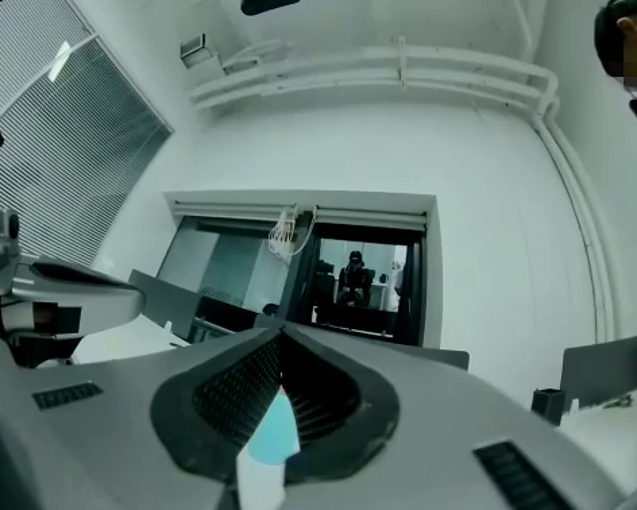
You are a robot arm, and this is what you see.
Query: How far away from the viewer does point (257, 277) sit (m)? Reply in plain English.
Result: The depth is 1.53 m.
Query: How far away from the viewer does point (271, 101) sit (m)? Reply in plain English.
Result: The depth is 1.72 m.
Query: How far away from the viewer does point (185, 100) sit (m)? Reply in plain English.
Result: The depth is 1.42 m.
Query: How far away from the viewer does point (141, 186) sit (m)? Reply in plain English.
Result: The depth is 1.27 m.
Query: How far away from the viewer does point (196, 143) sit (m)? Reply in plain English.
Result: The depth is 1.69 m.
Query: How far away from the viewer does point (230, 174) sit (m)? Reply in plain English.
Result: The depth is 1.38 m.
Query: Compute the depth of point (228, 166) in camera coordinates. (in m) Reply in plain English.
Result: Point (228, 166) sits about 1.42 m away.
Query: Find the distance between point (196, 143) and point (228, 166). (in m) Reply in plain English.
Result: About 0.76 m apart.
